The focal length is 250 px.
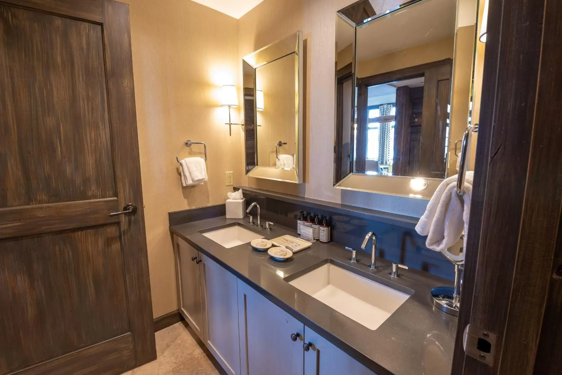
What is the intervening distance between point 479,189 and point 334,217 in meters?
1.14

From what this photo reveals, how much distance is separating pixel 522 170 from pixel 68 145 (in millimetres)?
1756

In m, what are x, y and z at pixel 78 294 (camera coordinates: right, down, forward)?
(-1.13, 0.60, 1.45)

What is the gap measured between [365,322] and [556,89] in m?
1.06

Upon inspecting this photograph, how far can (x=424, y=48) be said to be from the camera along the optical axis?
3.42 ft

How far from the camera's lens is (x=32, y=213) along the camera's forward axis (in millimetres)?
1304

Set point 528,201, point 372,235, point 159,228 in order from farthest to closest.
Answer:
point 159,228 → point 372,235 → point 528,201

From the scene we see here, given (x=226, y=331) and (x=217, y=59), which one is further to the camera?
(x=217, y=59)

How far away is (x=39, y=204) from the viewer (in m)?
1.32

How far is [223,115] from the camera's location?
207cm

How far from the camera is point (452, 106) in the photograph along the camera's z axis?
98 cm

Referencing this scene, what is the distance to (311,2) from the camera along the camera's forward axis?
147 cm

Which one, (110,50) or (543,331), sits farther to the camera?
(110,50)

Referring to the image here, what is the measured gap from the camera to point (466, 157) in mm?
734

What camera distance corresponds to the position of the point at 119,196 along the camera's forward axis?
1474mm

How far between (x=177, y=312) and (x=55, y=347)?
0.76 m

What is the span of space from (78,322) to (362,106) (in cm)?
197

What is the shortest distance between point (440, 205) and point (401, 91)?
22.9 inches

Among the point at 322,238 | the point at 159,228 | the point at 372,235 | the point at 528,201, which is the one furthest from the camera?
the point at 159,228

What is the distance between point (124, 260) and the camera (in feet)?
5.05

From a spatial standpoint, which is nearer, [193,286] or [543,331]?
[543,331]

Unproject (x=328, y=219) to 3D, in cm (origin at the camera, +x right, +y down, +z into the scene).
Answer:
(29, 19, 150)

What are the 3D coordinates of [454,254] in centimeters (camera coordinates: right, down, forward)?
(64, 25, 91)
